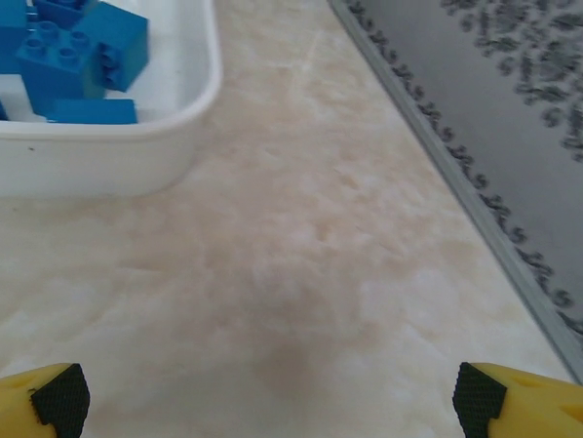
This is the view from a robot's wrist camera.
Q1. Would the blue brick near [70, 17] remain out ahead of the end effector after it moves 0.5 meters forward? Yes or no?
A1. No.

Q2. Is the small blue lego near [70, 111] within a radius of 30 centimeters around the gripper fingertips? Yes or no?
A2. Yes.

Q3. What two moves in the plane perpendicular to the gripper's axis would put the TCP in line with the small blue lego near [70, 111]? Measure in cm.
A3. 10.0 centimeters to the left, 4.7 centimeters up.

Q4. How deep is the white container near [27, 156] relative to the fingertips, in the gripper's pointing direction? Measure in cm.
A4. 8.6 centimeters.

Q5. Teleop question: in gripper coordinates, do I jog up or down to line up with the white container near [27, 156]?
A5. Up.

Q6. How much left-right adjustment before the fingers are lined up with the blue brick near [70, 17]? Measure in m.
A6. 0.129 meters to the left.

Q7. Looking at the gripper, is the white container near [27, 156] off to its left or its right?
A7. Left.

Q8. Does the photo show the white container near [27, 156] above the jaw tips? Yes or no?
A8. Yes.

